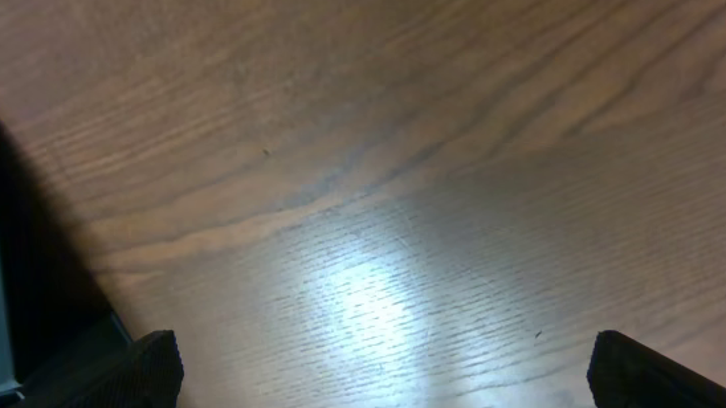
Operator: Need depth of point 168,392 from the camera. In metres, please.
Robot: 0.093
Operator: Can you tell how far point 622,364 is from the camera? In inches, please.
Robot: 3.2
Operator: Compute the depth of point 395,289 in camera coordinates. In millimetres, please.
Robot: 295
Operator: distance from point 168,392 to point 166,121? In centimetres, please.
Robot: 22.1
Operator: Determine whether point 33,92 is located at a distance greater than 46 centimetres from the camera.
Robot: No.
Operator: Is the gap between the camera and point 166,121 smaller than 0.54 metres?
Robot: Yes.
